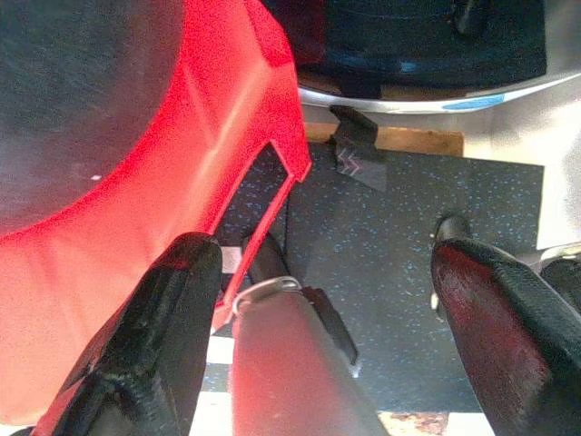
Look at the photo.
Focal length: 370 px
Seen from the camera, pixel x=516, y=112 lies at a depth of 784 millimetres.
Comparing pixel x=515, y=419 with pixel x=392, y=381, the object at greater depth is pixel x=392, y=381.
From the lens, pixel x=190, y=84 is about 215 millimetres away.
